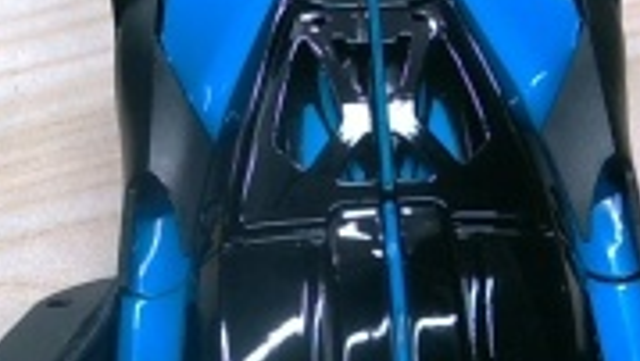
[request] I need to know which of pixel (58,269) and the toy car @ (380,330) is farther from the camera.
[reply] It's pixel (58,269).
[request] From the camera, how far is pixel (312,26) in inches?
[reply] 3.7 inches, roughly.
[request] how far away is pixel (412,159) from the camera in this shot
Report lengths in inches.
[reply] It's 3.5 inches away.
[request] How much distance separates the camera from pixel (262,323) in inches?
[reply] Roughly 3.2 inches from the viewpoint.
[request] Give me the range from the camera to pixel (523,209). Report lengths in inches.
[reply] Around 3.4 inches.
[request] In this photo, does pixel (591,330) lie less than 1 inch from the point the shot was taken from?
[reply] no
